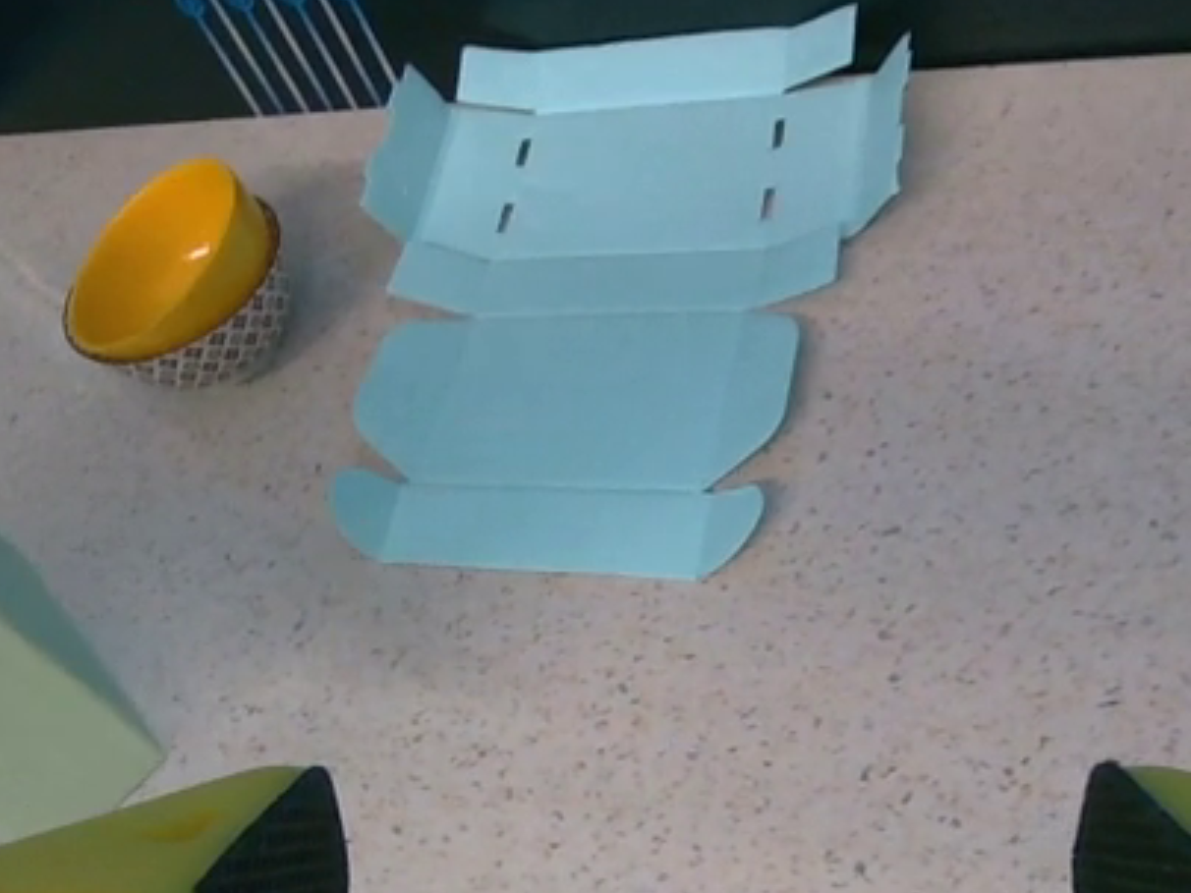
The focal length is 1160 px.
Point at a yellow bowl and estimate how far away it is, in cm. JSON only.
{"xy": [181, 257], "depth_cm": 59.3}
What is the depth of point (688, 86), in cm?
62.8
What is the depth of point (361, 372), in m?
0.583
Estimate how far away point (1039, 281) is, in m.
0.511
